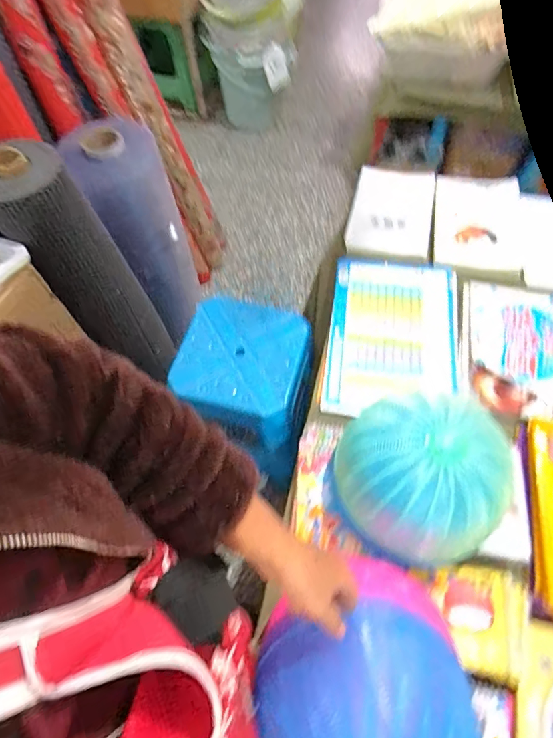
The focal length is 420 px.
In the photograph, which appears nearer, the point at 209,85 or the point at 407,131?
the point at 407,131

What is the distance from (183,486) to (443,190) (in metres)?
0.99

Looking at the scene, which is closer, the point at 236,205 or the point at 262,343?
the point at 262,343

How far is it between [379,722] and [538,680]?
0.32 metres

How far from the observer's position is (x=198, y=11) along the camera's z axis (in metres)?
1.74

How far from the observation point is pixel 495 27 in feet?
4.34

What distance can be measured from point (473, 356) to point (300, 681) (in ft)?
2.10

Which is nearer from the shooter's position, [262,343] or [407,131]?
[262,343]

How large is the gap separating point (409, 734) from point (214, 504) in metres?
0.31

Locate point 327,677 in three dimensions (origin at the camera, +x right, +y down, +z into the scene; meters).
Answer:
(0.053, 0.319, 0.438)

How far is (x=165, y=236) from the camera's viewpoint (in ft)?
3.66

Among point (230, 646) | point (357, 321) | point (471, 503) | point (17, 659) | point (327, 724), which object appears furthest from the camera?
point (357, 321)

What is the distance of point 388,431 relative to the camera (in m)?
0.59

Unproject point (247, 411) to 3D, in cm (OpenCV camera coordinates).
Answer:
(-6.3, 9.2, 92.1)

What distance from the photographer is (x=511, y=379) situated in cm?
81.7

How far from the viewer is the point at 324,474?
71.3 cm

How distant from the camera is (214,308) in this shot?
1040 mm

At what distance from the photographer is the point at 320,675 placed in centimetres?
43.9

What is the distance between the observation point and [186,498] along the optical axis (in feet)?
1.09

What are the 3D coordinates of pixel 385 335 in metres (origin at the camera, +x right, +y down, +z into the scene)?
(0.223, -0.068, 0.870)

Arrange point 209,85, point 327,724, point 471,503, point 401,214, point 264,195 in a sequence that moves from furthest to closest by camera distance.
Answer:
point 209,85
point 264,195
point 401,214
point 471,503
point 327,724

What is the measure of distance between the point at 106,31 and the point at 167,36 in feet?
3.69

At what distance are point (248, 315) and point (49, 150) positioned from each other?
516mm
